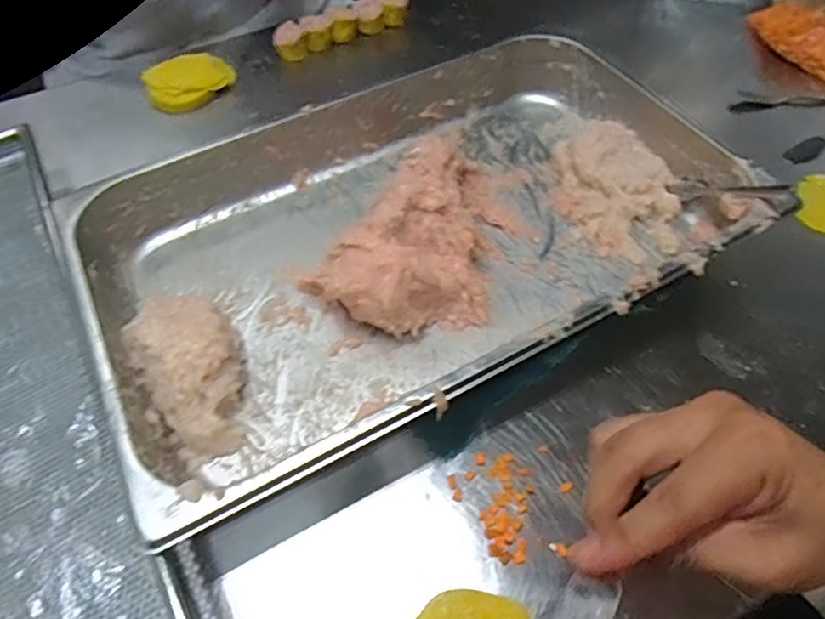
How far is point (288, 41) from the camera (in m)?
0.689
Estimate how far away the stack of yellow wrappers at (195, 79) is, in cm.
67.2
